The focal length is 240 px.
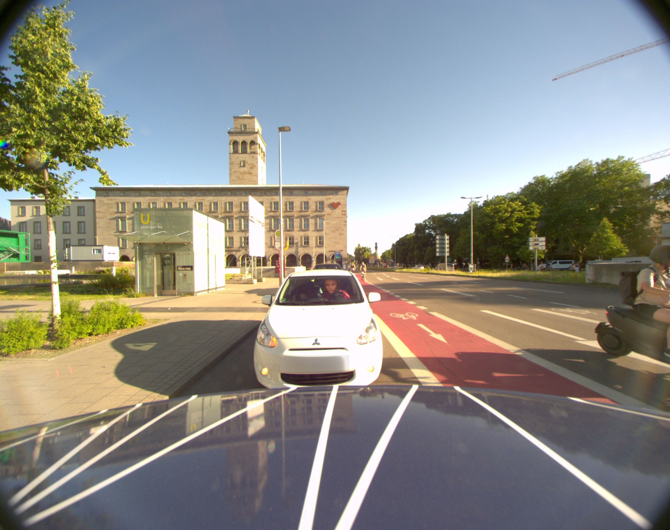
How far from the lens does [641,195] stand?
49419 millimetres

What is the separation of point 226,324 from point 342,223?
51.1m

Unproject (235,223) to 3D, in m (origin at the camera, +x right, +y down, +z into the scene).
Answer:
(-23.74, -10.39, 55.53)

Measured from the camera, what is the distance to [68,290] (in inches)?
527

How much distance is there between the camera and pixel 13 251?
1821 inches

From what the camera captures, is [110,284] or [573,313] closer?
[573,313]

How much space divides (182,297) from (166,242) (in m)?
2.66

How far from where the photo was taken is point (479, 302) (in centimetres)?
946

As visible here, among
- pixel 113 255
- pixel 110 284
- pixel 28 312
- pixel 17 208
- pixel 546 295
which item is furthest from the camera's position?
pixel 17 208

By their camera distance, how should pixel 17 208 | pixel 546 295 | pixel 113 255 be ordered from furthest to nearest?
pixel 17 208, pixel 113 255, pixel 546 295

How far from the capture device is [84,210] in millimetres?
58591

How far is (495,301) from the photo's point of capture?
9.55m

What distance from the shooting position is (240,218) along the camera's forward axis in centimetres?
5552

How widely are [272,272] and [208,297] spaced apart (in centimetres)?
1634

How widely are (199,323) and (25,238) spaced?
72997 millimetres

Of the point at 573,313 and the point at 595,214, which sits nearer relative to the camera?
the point at 573,313

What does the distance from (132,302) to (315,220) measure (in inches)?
1873

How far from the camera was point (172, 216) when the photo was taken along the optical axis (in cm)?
1125

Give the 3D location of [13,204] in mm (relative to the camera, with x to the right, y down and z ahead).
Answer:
(-79305, -15390, 57840)

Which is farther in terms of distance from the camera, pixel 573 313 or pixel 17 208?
pixel 17 208

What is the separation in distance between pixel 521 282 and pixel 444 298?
951 cm

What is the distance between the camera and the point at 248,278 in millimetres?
20521

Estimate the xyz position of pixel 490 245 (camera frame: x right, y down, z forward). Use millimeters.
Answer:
(35726, -5080, 54392)
